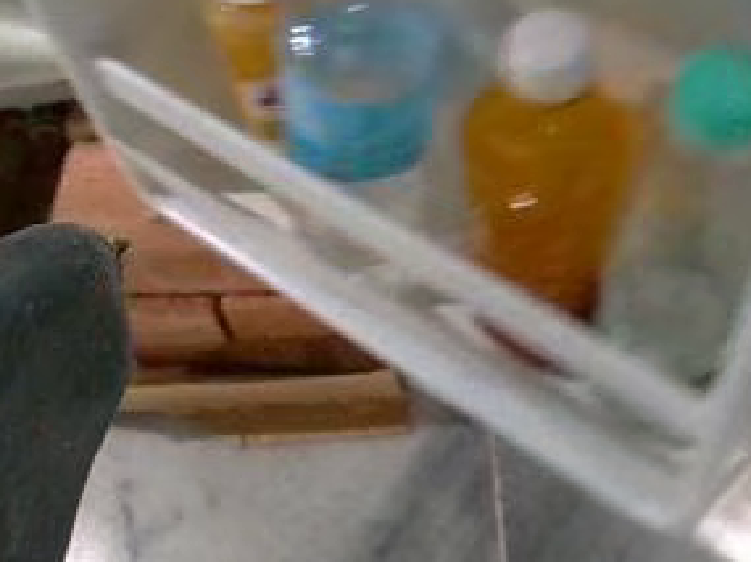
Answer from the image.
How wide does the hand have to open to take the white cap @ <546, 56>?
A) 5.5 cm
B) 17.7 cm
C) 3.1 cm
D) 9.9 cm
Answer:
C)
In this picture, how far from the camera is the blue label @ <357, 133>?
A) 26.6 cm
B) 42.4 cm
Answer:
B)
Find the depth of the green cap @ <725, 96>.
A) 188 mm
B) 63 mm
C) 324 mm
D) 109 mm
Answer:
C)
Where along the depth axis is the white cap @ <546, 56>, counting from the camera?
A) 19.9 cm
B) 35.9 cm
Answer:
B)
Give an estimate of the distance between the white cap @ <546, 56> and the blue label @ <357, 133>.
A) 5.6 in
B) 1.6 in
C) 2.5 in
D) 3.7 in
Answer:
D)
